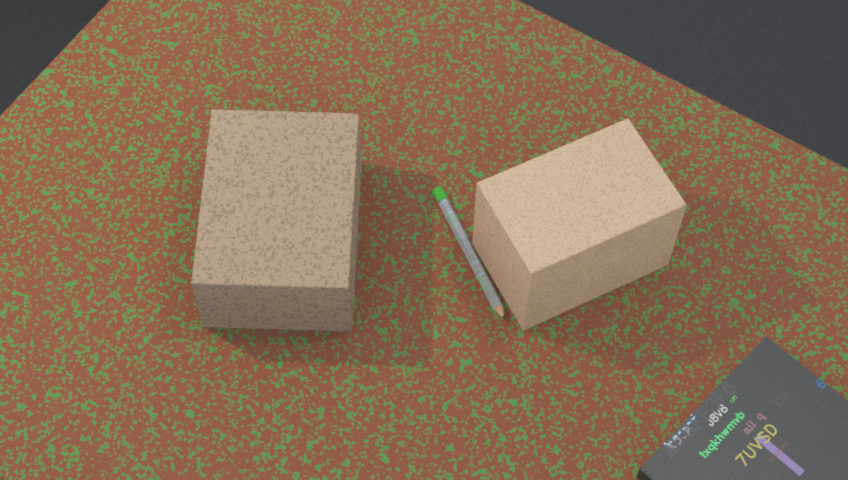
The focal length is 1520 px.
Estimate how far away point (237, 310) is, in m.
1.170
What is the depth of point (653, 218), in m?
1.137
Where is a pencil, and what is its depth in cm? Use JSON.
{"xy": [469, 251], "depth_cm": 122.3}
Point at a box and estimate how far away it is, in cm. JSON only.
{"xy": [576, 223], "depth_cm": 113.5}
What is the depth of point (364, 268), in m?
1.224
